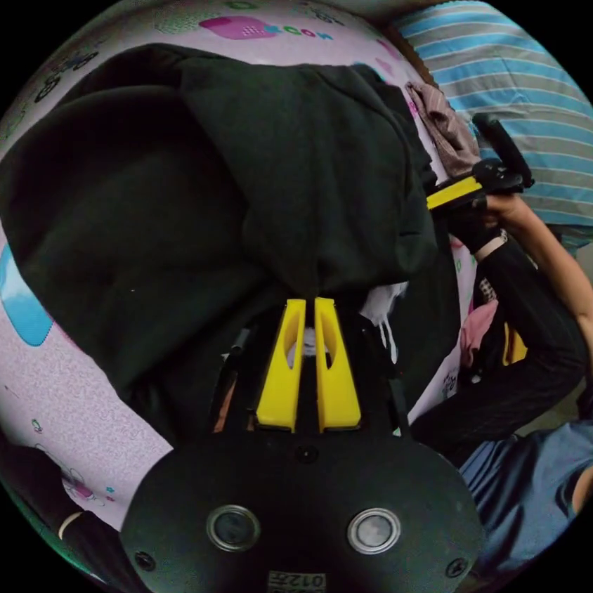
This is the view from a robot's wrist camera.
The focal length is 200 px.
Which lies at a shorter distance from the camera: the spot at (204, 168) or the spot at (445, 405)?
the spot at (204, 168)
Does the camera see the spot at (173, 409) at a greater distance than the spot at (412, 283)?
no
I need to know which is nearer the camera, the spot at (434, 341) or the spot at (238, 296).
the spot at (238, 296)
